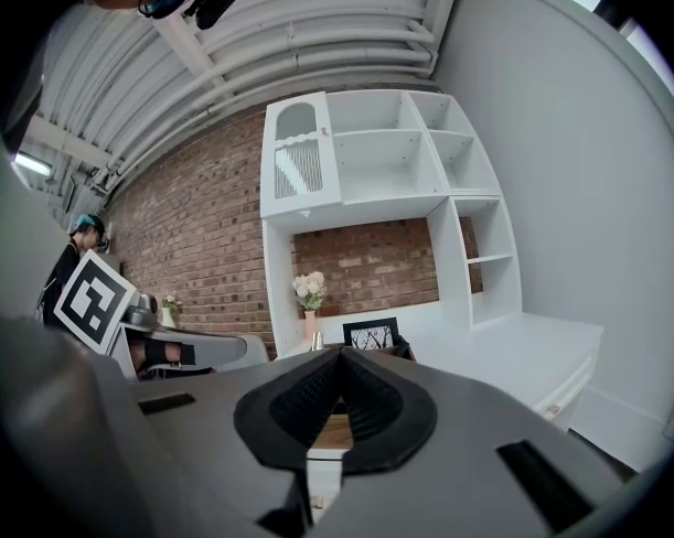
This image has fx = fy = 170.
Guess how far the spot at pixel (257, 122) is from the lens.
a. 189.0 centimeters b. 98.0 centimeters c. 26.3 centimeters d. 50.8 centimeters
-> b. 98.0 centimeters
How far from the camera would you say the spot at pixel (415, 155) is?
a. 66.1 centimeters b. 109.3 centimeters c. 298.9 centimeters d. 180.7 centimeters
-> a. 66.1 centimeters
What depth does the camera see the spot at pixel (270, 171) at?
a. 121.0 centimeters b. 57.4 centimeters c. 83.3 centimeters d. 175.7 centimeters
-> b. 57.4 centimeters
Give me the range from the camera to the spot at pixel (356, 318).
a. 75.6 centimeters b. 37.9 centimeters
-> a. 75.6 centimeters
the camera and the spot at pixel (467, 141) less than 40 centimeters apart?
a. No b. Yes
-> a. No
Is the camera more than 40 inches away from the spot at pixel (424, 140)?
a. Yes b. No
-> b. No
